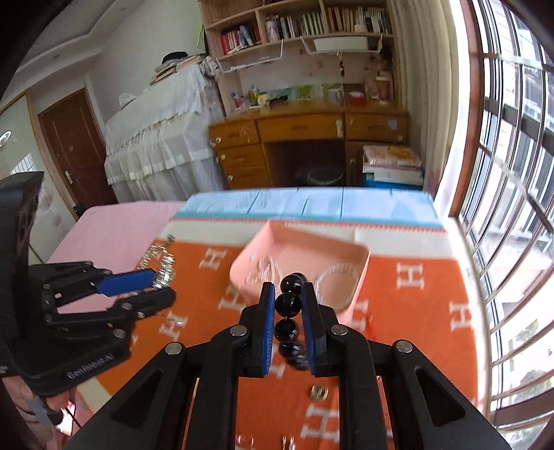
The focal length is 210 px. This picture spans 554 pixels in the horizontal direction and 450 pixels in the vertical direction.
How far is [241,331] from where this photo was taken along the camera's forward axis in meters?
0.077

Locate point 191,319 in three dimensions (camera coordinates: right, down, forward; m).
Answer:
(-0.150, 0.132, 0.298)

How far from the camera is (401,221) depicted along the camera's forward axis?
372mm

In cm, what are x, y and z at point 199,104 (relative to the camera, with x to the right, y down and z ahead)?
(-59.4, -90.6, 115.8)

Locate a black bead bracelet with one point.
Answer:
[287, 305]

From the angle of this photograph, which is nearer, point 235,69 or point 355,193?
point 355,193

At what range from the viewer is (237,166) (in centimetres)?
134.9

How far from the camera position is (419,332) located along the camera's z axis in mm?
219

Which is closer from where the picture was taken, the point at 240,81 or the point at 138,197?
the point at 240,81

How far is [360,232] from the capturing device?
1.216ft

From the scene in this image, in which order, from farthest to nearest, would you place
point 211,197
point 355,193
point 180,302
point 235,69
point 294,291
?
1. point 235,69
2. point 211,197
3. point 355,193
4. point 180,302
5. point 294,291

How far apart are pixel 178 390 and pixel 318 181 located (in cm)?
139.4

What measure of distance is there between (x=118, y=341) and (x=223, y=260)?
0.307m

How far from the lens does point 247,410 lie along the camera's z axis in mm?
189

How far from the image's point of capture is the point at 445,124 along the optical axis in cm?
45.9

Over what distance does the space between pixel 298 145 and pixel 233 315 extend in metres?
1.381

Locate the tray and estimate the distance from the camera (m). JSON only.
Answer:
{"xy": [360, 256], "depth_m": 0.300}

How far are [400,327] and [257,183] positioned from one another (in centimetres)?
132.1

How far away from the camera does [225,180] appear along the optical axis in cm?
155.5
